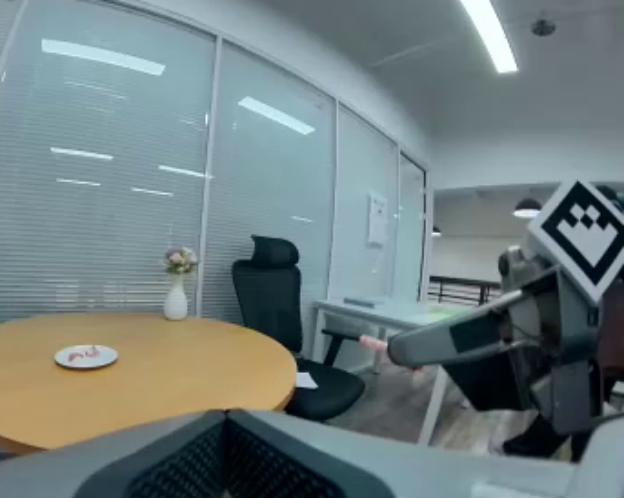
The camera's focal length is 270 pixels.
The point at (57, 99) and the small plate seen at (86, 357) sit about 1142 millimeters from each other.
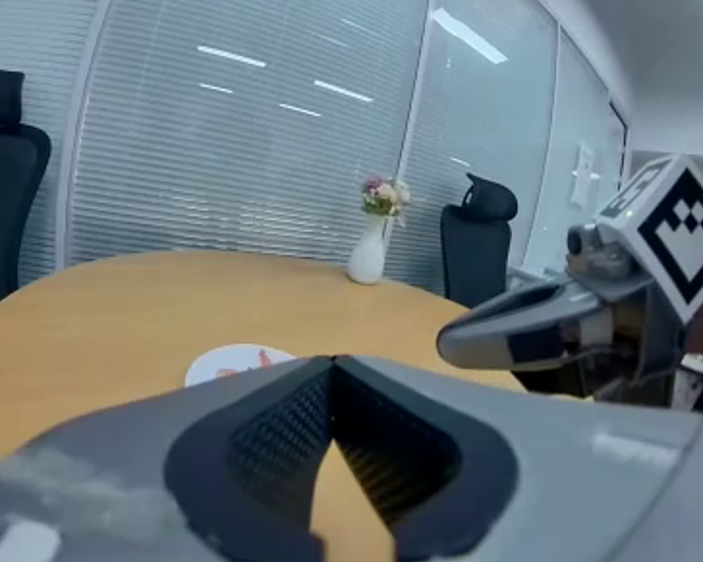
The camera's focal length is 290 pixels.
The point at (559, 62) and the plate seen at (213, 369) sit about 2246 millimeters from each other.
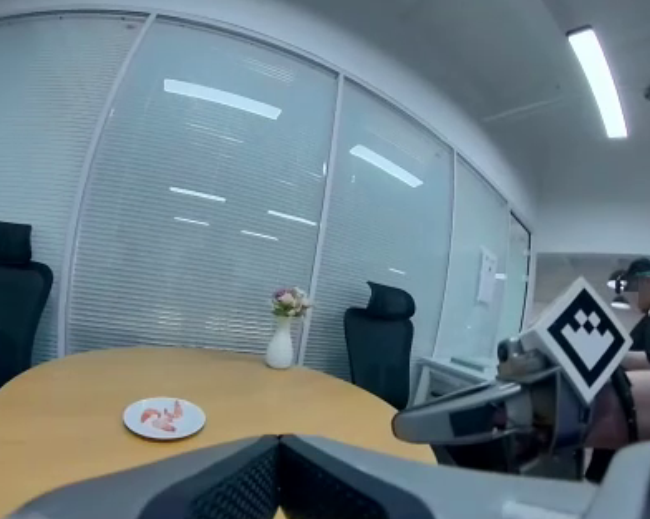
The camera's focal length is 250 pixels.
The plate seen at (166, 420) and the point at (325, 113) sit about 1492 millimeters from each other.
